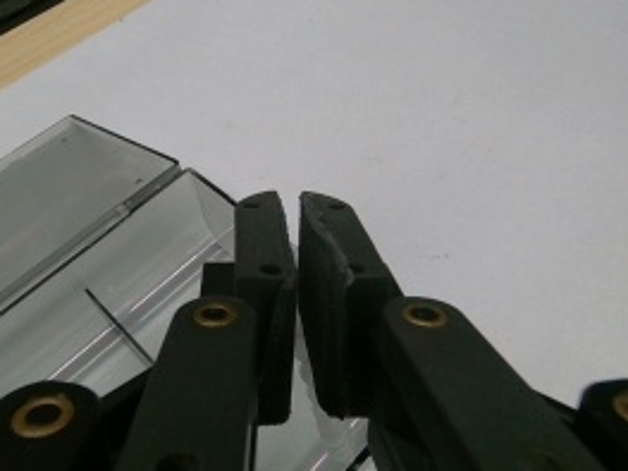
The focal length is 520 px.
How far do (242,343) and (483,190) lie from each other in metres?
0.211

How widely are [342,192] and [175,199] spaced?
3.26 inches

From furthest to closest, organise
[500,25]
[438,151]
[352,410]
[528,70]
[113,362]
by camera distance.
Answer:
[500,25]
[528,70]
[438,151]
[113,362]
[352,410]

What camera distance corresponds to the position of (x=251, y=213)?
0.341 feet

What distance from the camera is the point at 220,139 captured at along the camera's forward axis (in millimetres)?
279

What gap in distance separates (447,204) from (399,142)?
1.78 inches

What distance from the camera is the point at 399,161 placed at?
0.268 metres

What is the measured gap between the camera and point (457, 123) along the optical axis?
283 millimetres

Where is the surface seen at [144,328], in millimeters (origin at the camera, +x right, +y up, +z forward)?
(-72, -40, 213)

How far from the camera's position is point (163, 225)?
0.755 ft

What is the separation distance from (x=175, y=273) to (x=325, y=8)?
8.72 inches

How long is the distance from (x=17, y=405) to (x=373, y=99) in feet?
0.874

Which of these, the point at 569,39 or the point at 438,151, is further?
the point at 569,39

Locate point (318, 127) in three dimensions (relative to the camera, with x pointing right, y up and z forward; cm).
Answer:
(0.2, 5.8, 28.4)

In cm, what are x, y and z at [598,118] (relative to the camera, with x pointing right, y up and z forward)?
(14.4, 6.0, 28.3)

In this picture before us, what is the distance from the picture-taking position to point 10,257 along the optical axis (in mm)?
232

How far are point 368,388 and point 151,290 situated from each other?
0.525 feet

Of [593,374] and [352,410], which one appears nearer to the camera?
[352,410]

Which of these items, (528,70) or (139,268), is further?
(528,70)

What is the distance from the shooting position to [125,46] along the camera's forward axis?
0.334m

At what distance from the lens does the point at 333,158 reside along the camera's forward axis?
10.62 inches

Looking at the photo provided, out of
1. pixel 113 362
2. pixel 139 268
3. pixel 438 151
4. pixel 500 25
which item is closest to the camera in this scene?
pixel 113 362

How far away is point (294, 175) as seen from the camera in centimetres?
26.4
